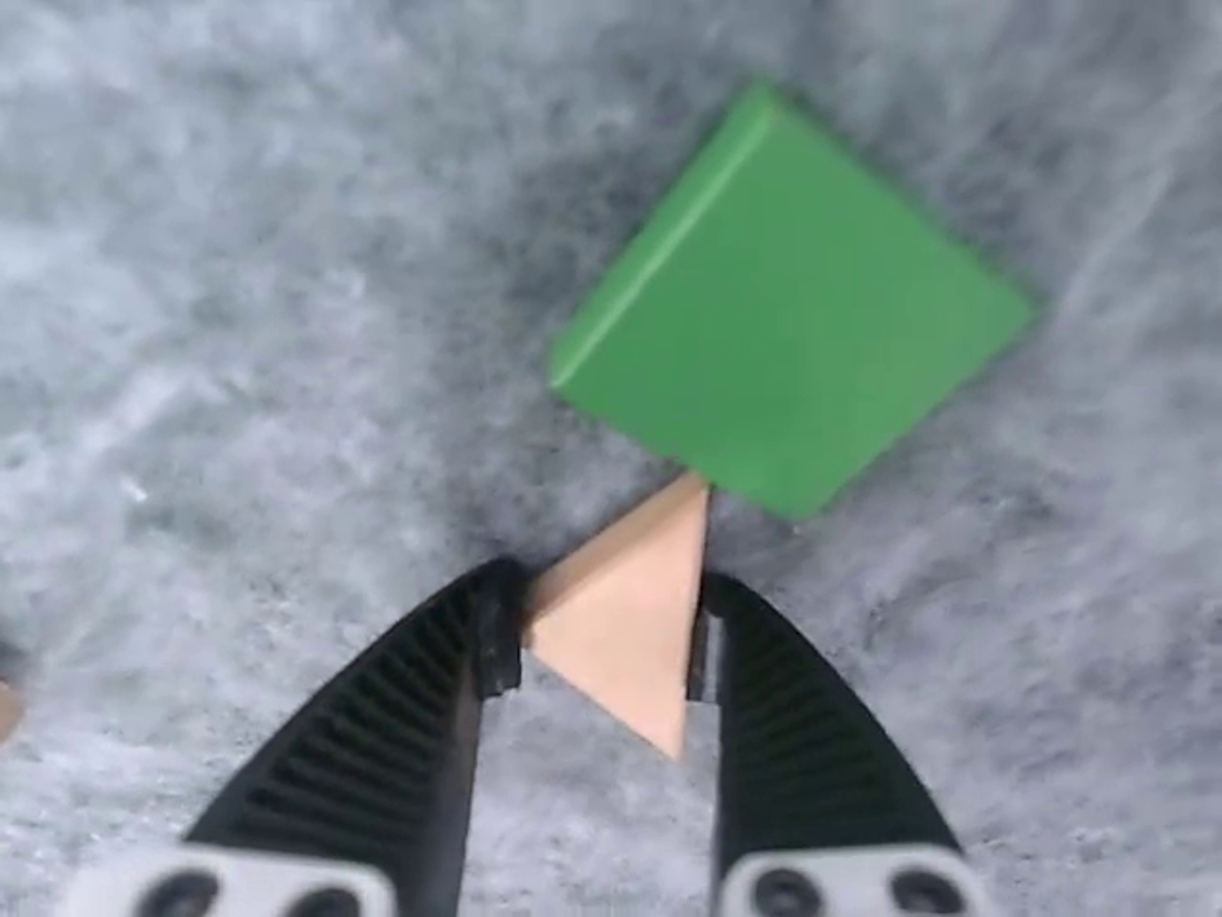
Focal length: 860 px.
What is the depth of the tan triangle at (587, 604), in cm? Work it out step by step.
Physical span ≈ 2.2 cm
Endpoints: (529, 598), (694, 616)
Span in pixels = sqrt((694 - 529)^2 + (616 - 598)^2) = 166 px
Depth = focal length * physical span / span in pixels = 860 * 2.2 / 166 = 11.4 cm
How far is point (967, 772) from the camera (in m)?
0.14
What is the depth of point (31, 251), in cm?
8.9
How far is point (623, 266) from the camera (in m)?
0.09
